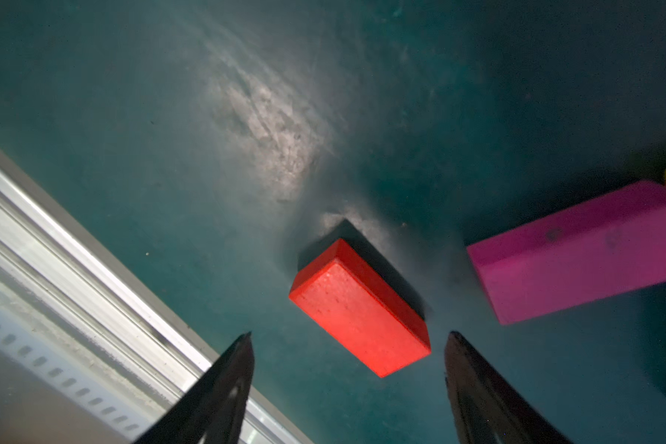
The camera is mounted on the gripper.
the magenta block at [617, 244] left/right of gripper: Right.
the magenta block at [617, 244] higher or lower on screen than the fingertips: Higher.
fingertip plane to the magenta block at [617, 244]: 8 millimetres.
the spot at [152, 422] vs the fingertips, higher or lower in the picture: Lower.
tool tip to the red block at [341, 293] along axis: 15 millimetres.
